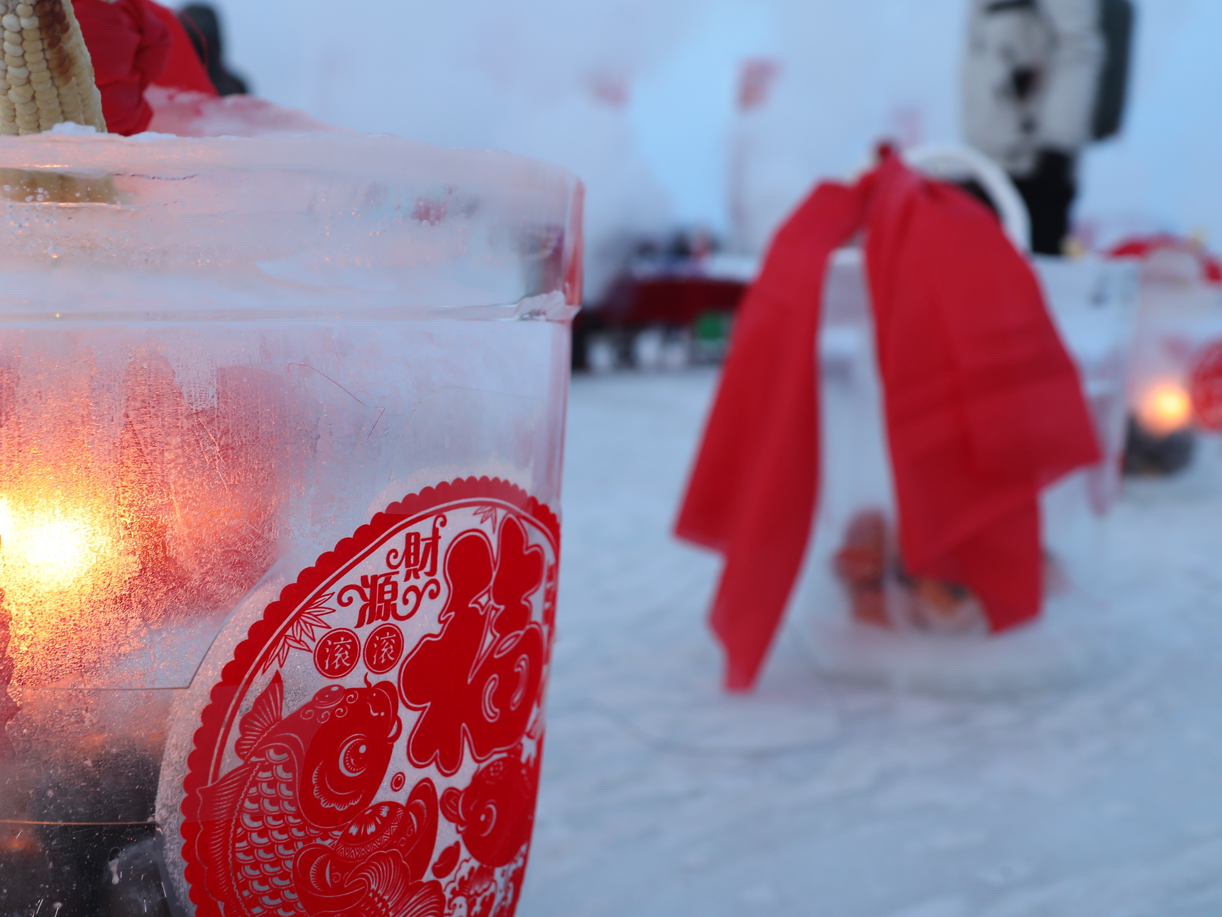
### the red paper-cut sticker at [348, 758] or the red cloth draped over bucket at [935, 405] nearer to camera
red paper-cut sticker

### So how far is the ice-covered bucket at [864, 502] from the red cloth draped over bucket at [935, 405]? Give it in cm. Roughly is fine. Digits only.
12

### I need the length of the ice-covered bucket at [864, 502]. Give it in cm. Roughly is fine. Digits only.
33

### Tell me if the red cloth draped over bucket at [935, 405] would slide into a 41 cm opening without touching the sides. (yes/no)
yes

